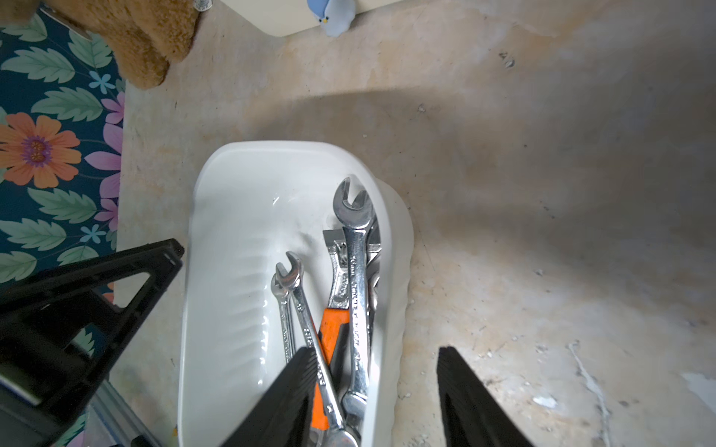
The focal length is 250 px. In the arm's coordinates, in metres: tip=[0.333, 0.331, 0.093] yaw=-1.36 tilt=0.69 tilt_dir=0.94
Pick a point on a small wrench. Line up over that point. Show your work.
Small wrench: pixel (279, 292)
Where the gripper would land: (363, 363)
Offset right in the picture ≈ -0.114 m
Offset up in the picture ≈ -0.001 m
Picture right, in the arm's axes = (cos(yaw), sin(yaw)) = (cos(-1.36), sin(-1.36)) = (0.209, -0.978)
Picture up, in the arm's axes = (-sin(yaw), cos(yaw)) = (0.978, 0.209)
Move = offset right × picture right + offset up × picture up = -0.114 × (0.209, -0.978) + (-0.001) × (0.978, 0.209) = (-0.025, 0.111) m
Target = tip + move = (0.333, 0.331) + (-0.025, 0.111) = (0.308, 0.442) m
Distance to move = √((-0.025)² + 0.111²) = 0.114 m
Already lined up (within 0.02 m)? 0.114 ≥ 0.02, so no
